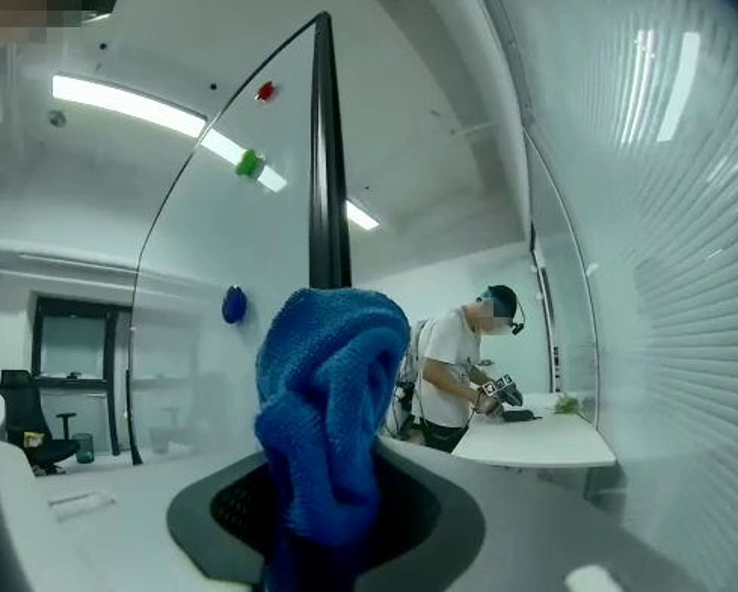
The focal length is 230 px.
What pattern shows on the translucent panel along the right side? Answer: Fine parallel ribbed lines
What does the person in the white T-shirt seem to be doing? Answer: Handling something at a white table
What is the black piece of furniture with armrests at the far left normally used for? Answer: It is a chair, normally used for sitting at a desk.
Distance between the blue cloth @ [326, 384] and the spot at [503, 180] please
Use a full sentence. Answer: The estimated distance from the spot at [503, 180] to the blue cloth @ [326, 384] is 354.4 cm.
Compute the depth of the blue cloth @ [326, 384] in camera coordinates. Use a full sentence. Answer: The z-distance from the camera to the blue cloth @ [326, 384] is 7.3 cm.
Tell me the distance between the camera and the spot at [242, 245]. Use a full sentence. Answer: The z-distance from the camera to the spot at [242, 245] is 18.5 cm.
